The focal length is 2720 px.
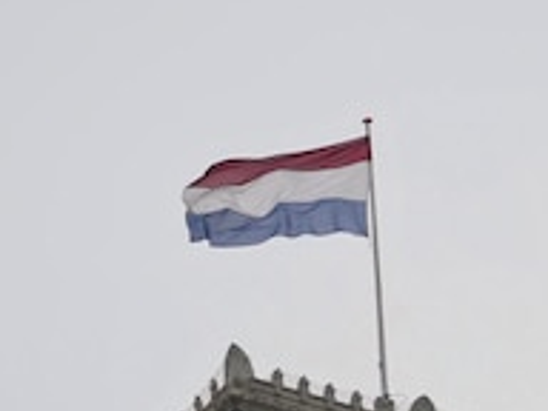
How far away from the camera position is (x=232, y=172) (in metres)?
57.2

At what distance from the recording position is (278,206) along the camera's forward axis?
56.7 meters

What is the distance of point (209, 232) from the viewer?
5719 centimetres

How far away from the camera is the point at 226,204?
57.0m

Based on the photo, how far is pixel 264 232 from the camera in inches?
2229

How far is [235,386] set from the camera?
50265mm

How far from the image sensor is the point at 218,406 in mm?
50549

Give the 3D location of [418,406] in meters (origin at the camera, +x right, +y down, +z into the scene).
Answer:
(2.76, 3.86, 52.20)

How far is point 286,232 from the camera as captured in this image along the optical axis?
56.6 metres

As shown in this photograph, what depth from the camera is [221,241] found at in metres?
57.1
